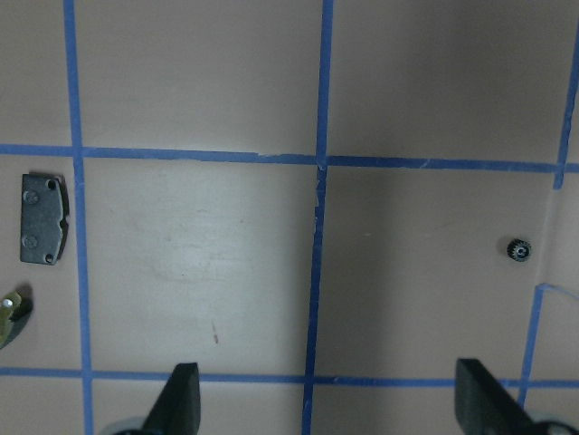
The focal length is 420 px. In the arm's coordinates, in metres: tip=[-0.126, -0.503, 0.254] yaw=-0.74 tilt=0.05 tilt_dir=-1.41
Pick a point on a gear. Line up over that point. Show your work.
Gear: pixel (519, 248)
Where the gripper would land: (295, 236)
Offset right in the picture ≈ 0.231 m
Offset up in the picture ≈ -0.018 m
Picture right, in the arm's axes = (cos(yaw), sin(yaw)) = (cos(-0.74), sin(-0.74)) = (0.738, -0.674)
Picture up, in the arm's axes = (-sin(yaw), cos(yaw)) = (0.674, 0.738)
Move = offset right * picture right + offset up * picture up = 0.231 * (0.738, -0.674) + (-0.018) * (0.674, 0.738) = (0.158, -0.169) m
New position = tip + move = (-0.126, -0.503) + (0.158, -0.169) = (0.032, -0.672) m
Length of the move = sqrt(0.158^2 + (-0.169)^2) = 0.231 m
Lined up already (within 0.02 m)? 0.231 >= 0.02, so no
